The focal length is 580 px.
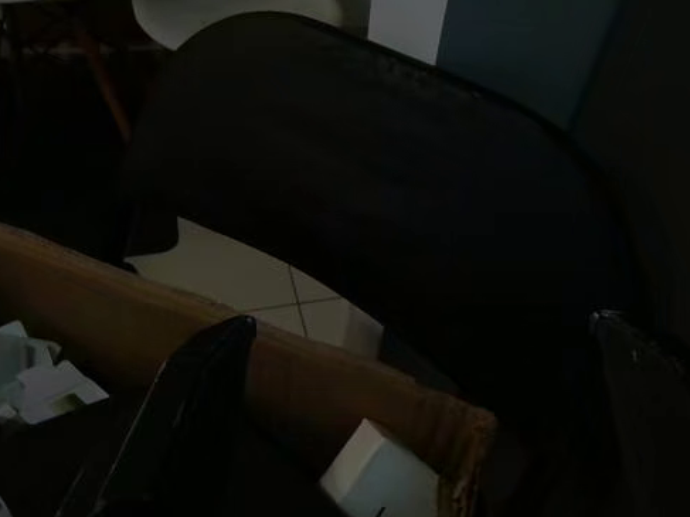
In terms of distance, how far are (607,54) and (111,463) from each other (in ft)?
1.431

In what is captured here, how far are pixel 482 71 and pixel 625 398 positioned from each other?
1.141 ft

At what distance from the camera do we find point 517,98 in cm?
42.6

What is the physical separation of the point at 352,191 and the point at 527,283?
136mm

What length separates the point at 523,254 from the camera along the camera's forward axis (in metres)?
0.356

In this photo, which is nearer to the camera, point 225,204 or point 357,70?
point 357,70

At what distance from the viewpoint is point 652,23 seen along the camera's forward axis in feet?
1.187

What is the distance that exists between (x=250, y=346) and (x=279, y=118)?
0.340 meters

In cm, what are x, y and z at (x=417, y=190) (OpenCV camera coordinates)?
(4.8, -4.6, 38.4)

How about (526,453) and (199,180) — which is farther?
(199,180)

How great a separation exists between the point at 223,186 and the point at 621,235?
0.961 ft

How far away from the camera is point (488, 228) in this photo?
1.197 ft

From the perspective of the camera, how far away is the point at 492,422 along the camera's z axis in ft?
1.215

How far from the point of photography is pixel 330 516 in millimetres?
350

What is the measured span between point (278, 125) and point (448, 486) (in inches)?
10.87

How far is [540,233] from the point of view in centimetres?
34.9

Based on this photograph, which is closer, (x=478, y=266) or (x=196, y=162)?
(x=478, y=266)

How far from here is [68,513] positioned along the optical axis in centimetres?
6.6

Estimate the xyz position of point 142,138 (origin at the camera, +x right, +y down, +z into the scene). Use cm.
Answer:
(-16.7, -10.0, 48.9)

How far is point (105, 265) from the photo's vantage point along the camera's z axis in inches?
17.39

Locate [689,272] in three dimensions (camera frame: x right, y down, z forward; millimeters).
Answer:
(215, 9, 348)
